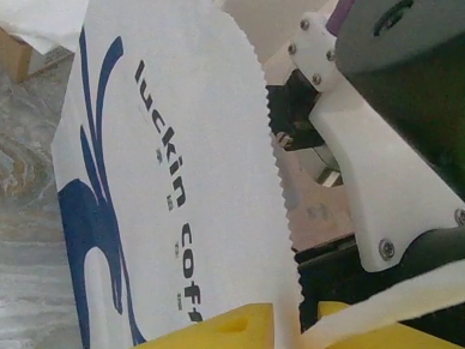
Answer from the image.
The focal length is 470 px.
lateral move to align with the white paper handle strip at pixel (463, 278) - right: 0.8 in
